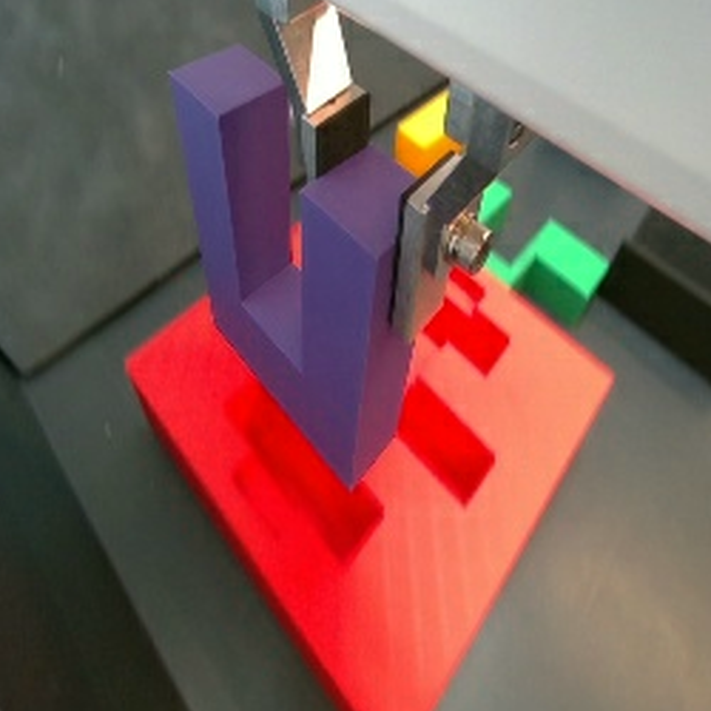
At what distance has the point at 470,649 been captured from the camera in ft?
0.87

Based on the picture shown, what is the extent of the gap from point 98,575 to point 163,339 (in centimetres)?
11.3

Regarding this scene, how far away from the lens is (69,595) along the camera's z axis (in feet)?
0.70

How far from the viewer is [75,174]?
342 millimetres

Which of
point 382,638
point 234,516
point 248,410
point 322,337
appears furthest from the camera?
point 248,410

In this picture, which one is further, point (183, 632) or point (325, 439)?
point (183, 632)

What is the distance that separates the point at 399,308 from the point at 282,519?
0.492ft

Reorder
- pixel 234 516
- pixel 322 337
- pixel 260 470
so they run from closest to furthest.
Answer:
pixel 322 337 → pixel 234 516 → pixel 260 470

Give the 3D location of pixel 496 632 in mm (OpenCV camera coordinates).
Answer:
(86, 127, 271)

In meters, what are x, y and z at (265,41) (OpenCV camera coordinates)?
(-0.087, -0.230, 0.431)

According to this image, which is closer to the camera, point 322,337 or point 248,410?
point 322,337

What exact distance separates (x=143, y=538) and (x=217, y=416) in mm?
82

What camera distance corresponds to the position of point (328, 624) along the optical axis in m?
0.22

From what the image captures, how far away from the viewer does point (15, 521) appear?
8.29 inches

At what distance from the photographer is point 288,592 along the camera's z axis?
222 millimetres

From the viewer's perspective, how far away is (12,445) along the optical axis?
0.835ft

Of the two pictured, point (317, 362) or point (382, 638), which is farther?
point (382, 638)

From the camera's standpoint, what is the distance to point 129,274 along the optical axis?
367 millimetres

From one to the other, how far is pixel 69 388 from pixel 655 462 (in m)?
0.45

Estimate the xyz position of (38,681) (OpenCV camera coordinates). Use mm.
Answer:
(-117, 91, 160)

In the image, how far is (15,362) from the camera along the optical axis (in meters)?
0.32

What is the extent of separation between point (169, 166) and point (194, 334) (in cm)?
15.4

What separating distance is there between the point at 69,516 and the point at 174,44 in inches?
11.90
